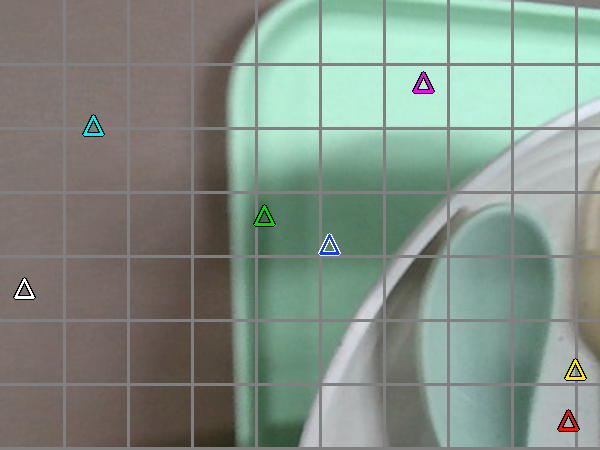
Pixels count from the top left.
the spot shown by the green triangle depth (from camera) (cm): 19.8
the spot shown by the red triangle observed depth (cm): 17.8
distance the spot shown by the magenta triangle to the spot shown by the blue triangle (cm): 5.7
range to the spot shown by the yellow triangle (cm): 17.7
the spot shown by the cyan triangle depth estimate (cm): 19.2
